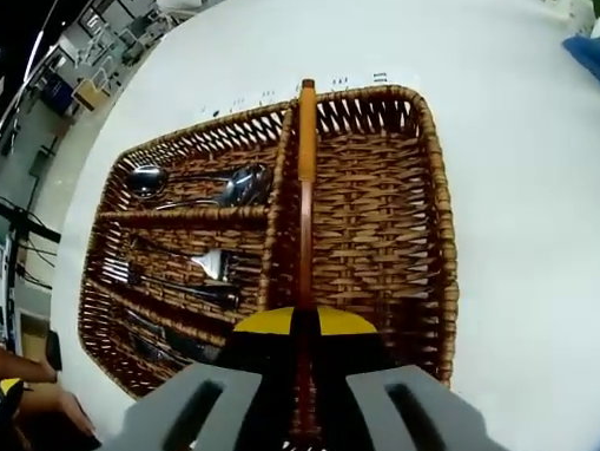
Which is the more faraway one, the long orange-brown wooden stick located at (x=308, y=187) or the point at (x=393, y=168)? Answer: the point at (x=393, y=168)
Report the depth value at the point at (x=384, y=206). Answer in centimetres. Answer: 16.9 cm
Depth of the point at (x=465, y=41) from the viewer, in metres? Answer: 0.187 m
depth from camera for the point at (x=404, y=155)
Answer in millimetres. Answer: 173 mm
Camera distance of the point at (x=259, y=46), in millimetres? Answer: 313 mm
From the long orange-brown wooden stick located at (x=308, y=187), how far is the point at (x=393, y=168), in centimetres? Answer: 8.8 cm
